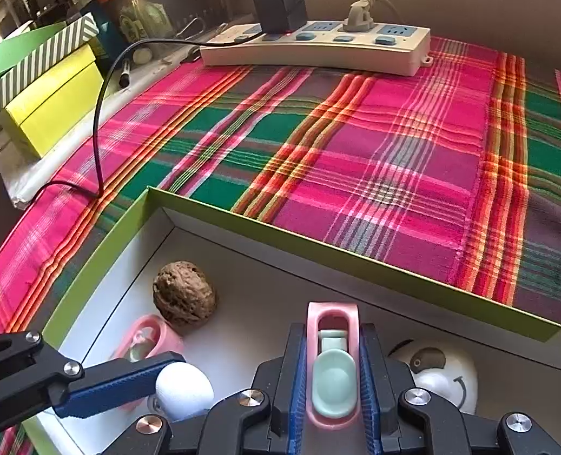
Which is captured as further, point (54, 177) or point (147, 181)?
point (54, 177)

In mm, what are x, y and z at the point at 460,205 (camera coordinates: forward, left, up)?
(159, -95, 13)

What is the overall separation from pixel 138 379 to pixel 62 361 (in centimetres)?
3.4

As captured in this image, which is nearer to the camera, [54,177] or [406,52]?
[406,52]

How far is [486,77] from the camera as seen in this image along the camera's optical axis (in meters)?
0.235

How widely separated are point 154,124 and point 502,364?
0.330 metres

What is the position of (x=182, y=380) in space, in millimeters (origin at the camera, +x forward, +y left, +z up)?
(111, 38, -56)

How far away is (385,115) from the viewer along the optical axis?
0.220 metres

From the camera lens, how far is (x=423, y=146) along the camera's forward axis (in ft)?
0.632

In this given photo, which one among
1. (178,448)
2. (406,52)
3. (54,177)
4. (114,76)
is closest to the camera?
(178,448)

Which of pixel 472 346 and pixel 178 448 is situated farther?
pixel 472 346

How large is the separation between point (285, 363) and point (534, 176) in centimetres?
18.2

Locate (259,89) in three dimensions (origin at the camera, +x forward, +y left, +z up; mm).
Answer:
(291, 22, 127)

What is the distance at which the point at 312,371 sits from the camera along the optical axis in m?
0.099

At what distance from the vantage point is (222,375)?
13.5cm

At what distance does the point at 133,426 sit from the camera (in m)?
0.066

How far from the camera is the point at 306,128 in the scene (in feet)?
0.750

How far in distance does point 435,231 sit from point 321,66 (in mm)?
214

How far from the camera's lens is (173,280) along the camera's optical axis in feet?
0.450

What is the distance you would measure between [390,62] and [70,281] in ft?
0.996

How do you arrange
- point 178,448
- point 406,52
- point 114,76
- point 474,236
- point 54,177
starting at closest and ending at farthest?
1. point 178,448
2. point 474,236
3. point 406,52
4. point 54,177
5. point 114,76

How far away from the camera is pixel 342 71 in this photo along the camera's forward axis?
0.279 metres

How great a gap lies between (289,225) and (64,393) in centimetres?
13.5
